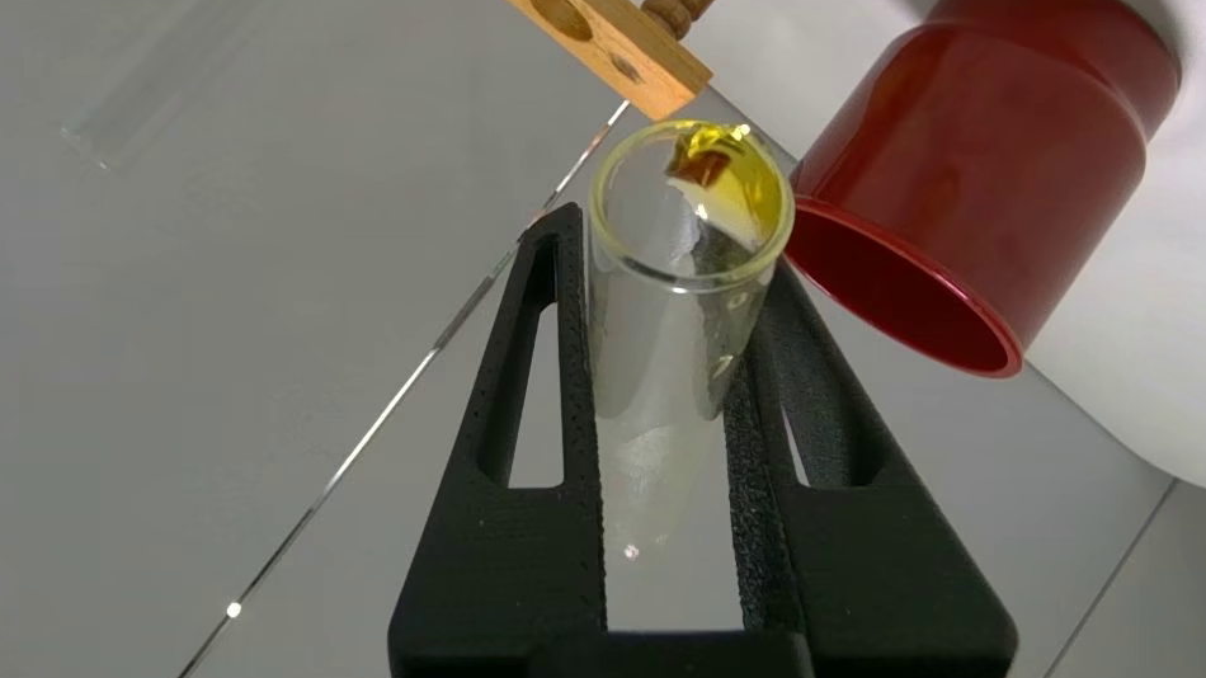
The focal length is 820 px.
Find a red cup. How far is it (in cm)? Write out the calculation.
Location: (969, 173)
Edges: (865, 80), (1104, 231)
Size in pixels = sqrt((1104 - 865)^2 + (231 - 80)^2) = 283 px
Real size ≈ 7.3 cm
Distance = focal length * real size / size in pixels = 820 * 7.3 / 283 = 21.2 cm
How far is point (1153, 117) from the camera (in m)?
0.21
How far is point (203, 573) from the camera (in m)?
0.41
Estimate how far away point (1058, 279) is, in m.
0.21
